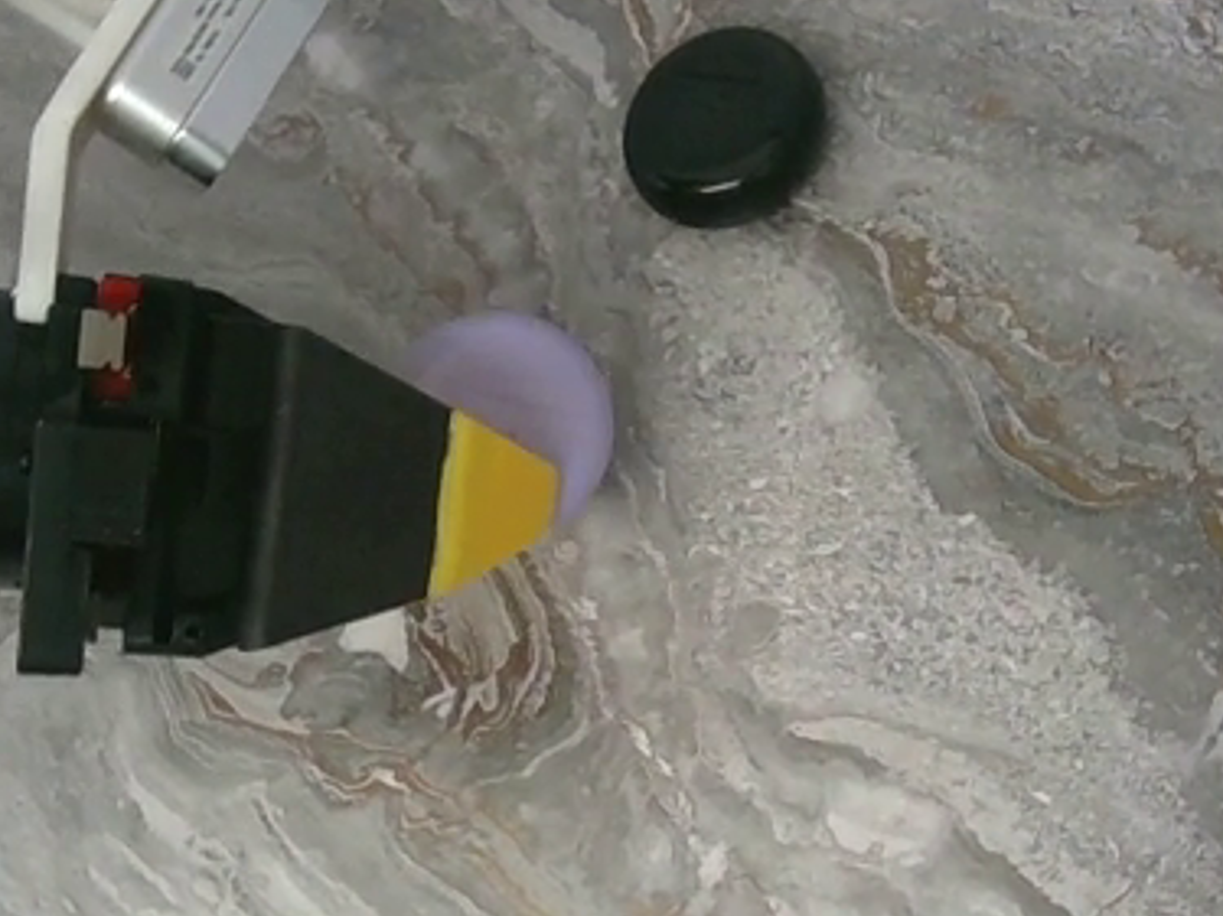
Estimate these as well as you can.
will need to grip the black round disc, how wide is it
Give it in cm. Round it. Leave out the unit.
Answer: 5
